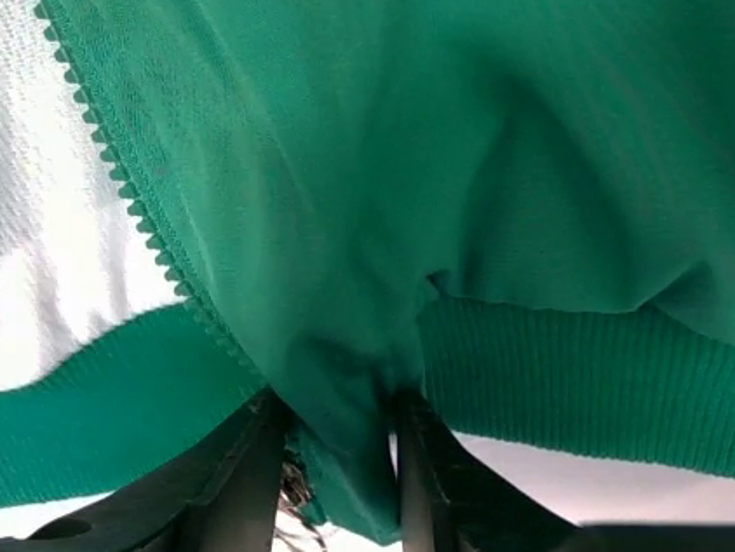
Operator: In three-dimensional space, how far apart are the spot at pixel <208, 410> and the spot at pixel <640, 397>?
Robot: 9.1 cm or so.
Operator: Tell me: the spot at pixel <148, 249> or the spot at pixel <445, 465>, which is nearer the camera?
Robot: The spot at pixel <445, 465> is closest.
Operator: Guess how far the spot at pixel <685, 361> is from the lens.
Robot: The camera is 13.3 cm from the spot at pixel <685, 361>.
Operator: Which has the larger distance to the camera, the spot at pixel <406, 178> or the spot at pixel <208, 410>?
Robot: The spot at pixel <208, 410> lies farther out.
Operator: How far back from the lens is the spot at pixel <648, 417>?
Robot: Estimated at 13.9 cm.
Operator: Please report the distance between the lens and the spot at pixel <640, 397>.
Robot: Its depth is about 13.7 cm.
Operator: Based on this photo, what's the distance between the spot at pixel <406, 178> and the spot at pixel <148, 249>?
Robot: Just about 5.1 cm.
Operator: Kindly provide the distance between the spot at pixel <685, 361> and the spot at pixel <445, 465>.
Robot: Straight line: 6.3 cm.
